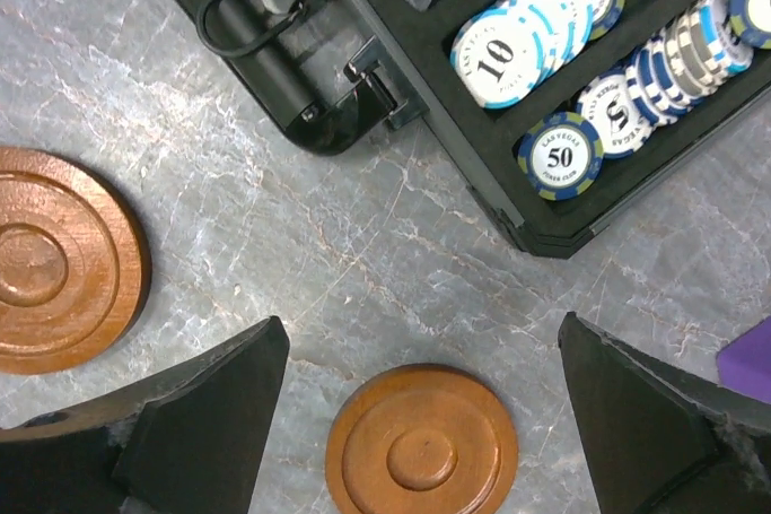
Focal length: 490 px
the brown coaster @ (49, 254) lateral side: left
